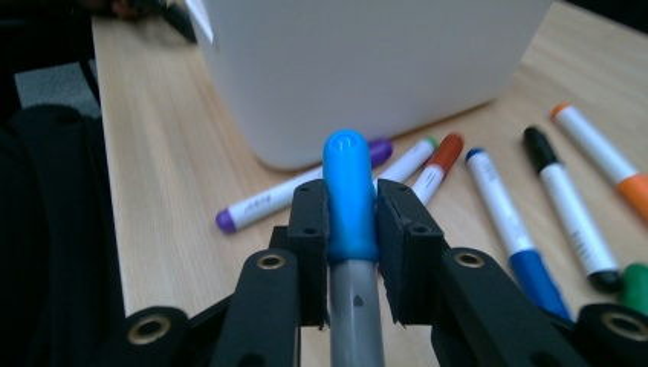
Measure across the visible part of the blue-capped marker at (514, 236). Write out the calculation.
Actual size ≈ 1.5 cm
Endpoints: (504, 242), (526, 231)
Apparent size = √((526 - 504)² + (242 - 231)²) = 25 px
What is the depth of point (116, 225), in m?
0.214
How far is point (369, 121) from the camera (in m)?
0.230
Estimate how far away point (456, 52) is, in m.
0.220
